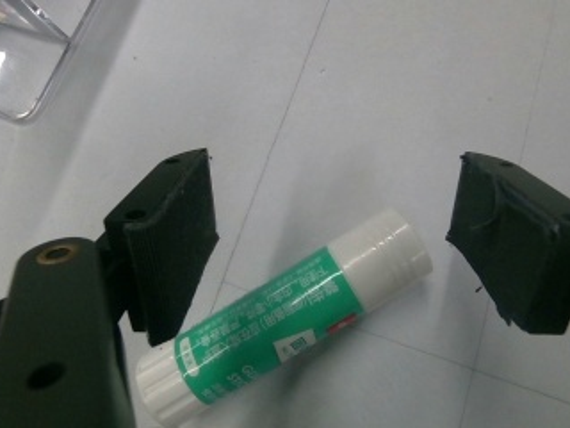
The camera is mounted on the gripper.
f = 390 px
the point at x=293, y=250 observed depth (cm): 14.7
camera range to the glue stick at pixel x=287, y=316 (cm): 11.6
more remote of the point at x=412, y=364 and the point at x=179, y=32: point at x=179, y=32
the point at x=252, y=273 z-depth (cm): 14.7
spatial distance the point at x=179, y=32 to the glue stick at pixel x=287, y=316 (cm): 14.3
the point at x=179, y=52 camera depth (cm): 18.0
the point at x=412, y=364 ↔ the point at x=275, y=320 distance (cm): 5.2
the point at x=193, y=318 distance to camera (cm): 14.7
